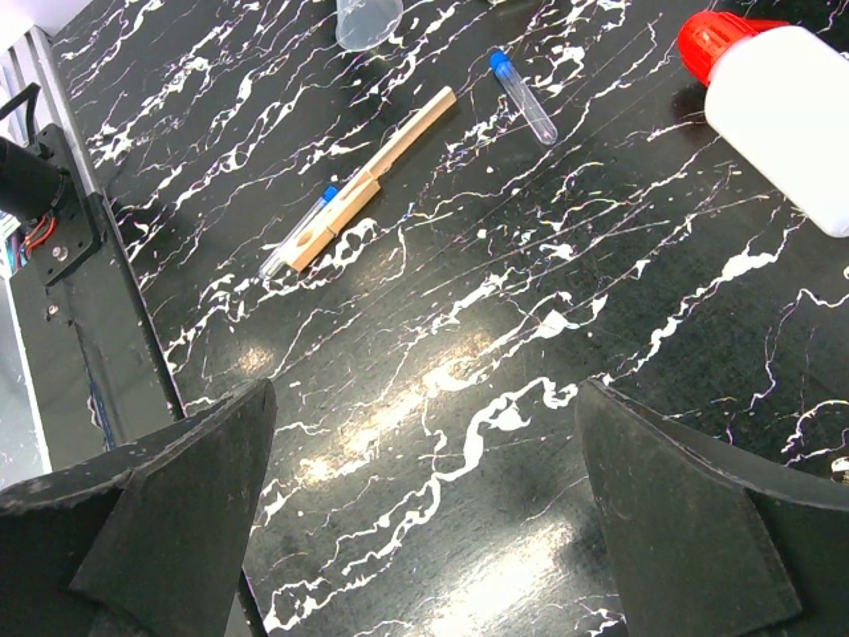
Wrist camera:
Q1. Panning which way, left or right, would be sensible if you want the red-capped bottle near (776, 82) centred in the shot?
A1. Right.

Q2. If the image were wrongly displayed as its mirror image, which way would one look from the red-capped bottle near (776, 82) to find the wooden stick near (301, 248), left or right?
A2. Right.

